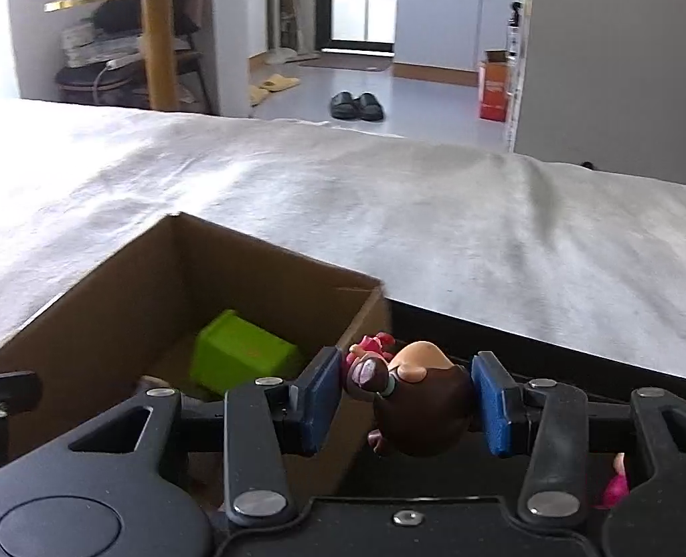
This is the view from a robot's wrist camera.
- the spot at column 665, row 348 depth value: 12.4 in
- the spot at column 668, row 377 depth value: 9.8 in
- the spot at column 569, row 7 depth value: 44.1 in
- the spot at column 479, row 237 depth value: 18.0 in
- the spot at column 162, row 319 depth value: 11.8 in
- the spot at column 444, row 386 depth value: 4.5 in
